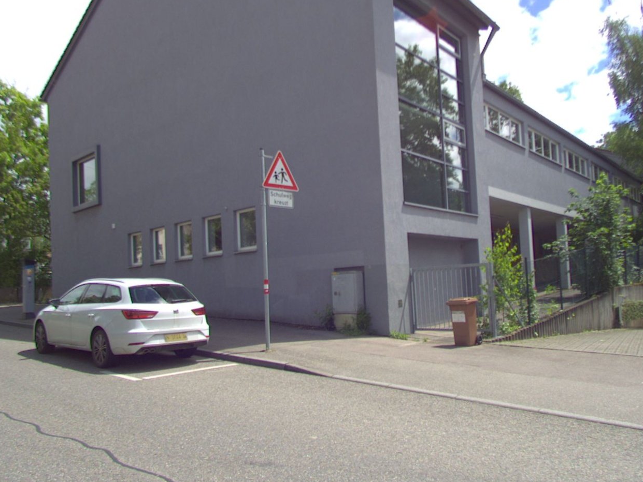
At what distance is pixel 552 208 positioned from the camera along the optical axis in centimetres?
2122

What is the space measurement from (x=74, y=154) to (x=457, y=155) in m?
16.4

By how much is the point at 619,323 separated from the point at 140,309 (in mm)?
16348

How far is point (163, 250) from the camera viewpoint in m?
17.7

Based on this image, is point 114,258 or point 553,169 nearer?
point 114,258

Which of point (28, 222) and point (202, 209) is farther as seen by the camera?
point (28, 222)

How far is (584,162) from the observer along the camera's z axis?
2590 centimetres

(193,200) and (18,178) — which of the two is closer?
(193,200)

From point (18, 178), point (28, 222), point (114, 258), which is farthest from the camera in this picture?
point (18, 178)

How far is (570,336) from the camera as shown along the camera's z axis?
480 inches

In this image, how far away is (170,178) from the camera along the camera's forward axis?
17661 mm

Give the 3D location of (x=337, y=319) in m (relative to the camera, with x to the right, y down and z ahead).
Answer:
(0.38, 1.82, 12.19)

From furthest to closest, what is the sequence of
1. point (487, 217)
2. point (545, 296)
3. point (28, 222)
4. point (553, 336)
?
point (28, 222), point (487, 217), point (545, 296), point (553, 336)

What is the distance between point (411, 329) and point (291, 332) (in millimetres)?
2815

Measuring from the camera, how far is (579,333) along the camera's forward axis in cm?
1291

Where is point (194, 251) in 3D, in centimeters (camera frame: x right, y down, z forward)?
(-407, 35, 1658)

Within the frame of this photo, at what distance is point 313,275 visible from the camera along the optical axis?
42.8 ft

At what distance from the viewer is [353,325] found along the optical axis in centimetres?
1163

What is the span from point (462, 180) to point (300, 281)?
5.97 metres

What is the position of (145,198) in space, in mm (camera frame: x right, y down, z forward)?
(-6279, -1472, 18654)

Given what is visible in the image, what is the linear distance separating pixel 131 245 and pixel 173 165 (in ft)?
13.1

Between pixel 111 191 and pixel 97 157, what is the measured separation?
1.73 meters

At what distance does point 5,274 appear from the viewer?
29561mm
